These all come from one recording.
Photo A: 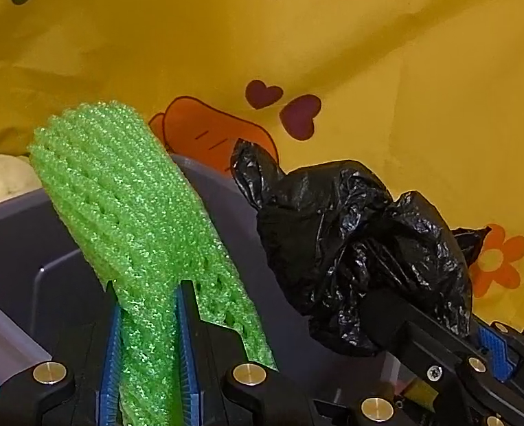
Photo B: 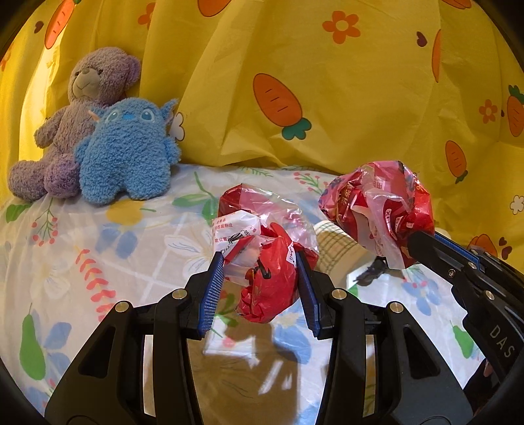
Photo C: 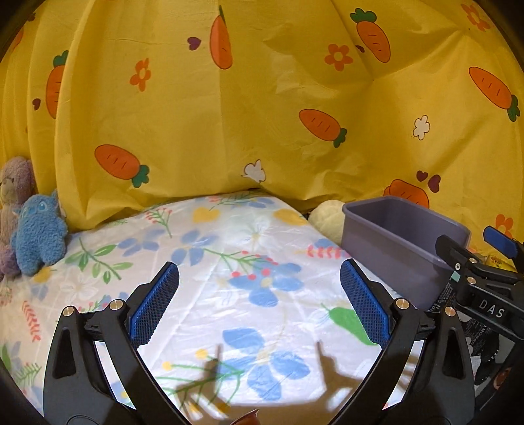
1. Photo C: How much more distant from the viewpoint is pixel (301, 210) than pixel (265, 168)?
12.9 cm
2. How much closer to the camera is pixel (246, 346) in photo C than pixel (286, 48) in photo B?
11.2 cm
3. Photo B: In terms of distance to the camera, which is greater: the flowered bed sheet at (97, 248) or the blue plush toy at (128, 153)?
The blue plush toy
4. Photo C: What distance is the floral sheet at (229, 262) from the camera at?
31.9 cm
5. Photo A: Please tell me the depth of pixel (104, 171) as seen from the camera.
12.2 cm
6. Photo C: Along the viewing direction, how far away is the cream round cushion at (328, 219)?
47.2 cm
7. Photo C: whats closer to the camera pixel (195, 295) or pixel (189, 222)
Pixel (195, 295)
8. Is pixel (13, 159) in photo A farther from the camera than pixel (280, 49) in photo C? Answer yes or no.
No
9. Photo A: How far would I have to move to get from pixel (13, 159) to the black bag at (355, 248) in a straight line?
34.0 cm
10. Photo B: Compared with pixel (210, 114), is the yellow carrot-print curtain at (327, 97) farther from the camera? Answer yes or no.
Yes
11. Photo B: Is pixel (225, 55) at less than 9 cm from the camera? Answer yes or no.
No
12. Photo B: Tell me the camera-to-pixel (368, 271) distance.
22.0 cm
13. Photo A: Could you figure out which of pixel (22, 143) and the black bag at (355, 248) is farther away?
Pixel (22, 143)
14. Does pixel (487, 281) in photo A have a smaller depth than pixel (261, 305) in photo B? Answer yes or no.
No
